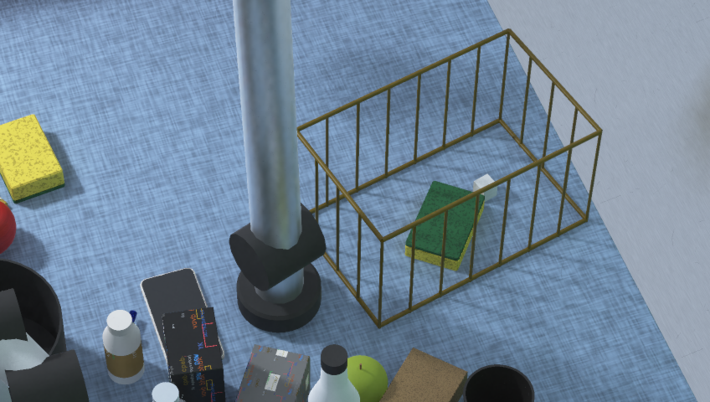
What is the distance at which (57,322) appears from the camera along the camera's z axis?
2.537 metres

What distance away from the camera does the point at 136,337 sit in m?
2.496

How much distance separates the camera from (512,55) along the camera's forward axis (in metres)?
2.891

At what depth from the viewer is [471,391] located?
8.078 ft

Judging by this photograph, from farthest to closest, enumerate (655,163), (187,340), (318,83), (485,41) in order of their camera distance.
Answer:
(655,163) → (318,83) → (485,41) → (187,340)

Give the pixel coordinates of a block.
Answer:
(482, 182)

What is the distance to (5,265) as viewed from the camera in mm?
2527

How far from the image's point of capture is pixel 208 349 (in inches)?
94.22

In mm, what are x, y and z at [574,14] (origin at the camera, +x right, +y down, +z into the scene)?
(414, -351, 3901)

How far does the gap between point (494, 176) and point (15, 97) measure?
66.4cm

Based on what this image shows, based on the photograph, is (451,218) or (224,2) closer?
(451,218)

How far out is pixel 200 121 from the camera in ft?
9.226

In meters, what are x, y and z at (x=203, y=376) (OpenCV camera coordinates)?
(-0.175, 0.202, 2.384)

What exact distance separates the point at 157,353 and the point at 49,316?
141mm

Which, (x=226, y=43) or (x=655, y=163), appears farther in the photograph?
(x=655, y=163)

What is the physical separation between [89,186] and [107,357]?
310mm

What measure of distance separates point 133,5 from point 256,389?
0.724m

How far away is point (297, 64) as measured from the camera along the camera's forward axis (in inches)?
113.29
